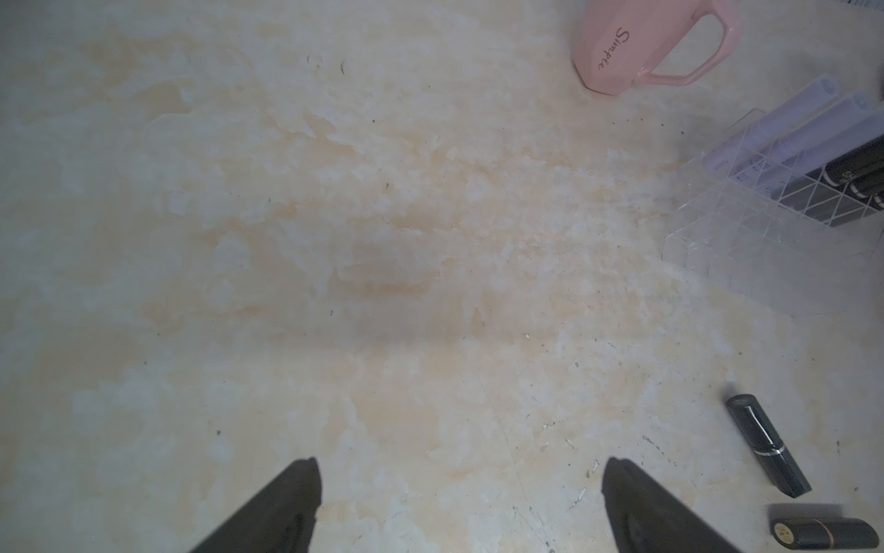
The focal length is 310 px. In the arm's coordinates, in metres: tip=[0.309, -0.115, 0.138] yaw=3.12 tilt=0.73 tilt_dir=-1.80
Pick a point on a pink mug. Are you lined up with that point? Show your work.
Pink mug: pixel (631, 31)
Going straight down, the gripper lands at: (418, 416)
Error right in the picture ≈ 0.150 m
Error up in the picture ≈ 0.267 m
Picture right, in the arm's axes = (cos(yaw), sin(yaw)) = (cos(3.12), sin(3.12)) = (-1.000, 0.022)
Picture up, in the arm's axes = (-sin(yaw), cos(yaw)) = (-0.022, -1.000)
Move = error right · picture right + error up · picture up = 0.150 · (-1.000, 0.022) + 0.267 · (-0.022, -1.000) = (-0.156, -0.264) m
New position = tip + move = (0.309, -0.115) + (-0.156, -0.264) = (0.153, -0.379) m
Distance to move = √((-0.156)² + (-0.264)²) = 0.307 m
Lined up (within 0.02 m)? 0.307 ≥ 0.02, so no
